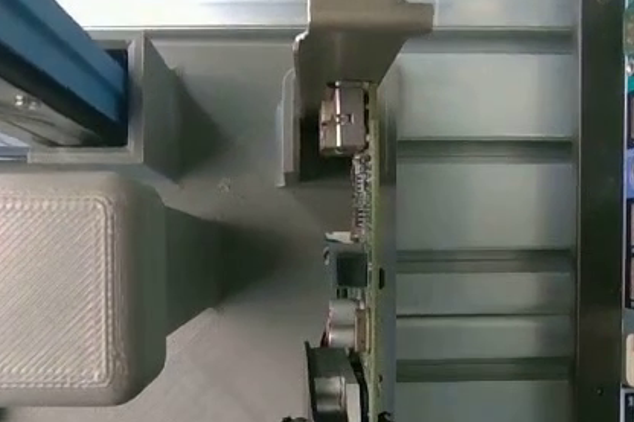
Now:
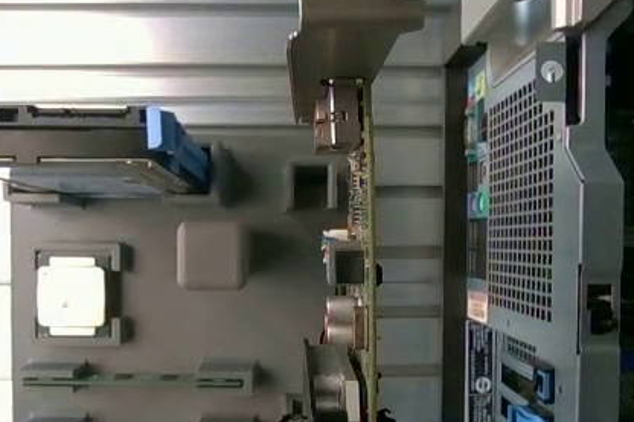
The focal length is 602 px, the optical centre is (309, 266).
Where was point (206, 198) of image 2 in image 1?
[121, 155]
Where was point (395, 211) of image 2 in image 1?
[483, 186]
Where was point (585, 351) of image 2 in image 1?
out of view
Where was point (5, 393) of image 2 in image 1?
out of view
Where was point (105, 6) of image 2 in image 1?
out of view
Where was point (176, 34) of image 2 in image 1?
out of view
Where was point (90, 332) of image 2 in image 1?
out of view
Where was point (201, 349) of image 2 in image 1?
out of view
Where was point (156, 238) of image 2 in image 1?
hidden
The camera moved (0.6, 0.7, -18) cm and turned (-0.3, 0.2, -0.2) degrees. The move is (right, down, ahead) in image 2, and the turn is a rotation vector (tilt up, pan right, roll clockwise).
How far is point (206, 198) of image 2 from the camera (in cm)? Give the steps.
Match in image 1: (121, 155)
Lens distortion: small
Without the rotation = (121, 155) rotated by (0.3, -0.2, 0.2) degrees = (119, 151)
Disparity in x = 119 − 206 = -87 px
Pixels from centre = 119 − 309 = -190 px
Depth = (focal length × move right − pixels from centre × move ahead) / disparity = (602 × 0.6 − (-190) × (-18)) / (-87) = (361.2 − 3420) / (-87) = -3058.8 / (-87) = 35.2 cm
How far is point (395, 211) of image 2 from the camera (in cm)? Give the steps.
Match in image 1: (483, 186)
Lens distortion: small
Without the rotation = (483, 186) rotated by (0.3, -0.2, 0.2) degrees = (481, 183)
Disparity in x = 481 − 395 = 86 px
Pixels from centre = 481 − 309 = 172 px
Depth = (focal length × move right − pixels from centre × move ahead) / disparity = (602 × 0.6 − 172 × (-18)) / 86 = (361.2 − (-3096)) / 86 = 3457.2 / 86 = 40.2 cm
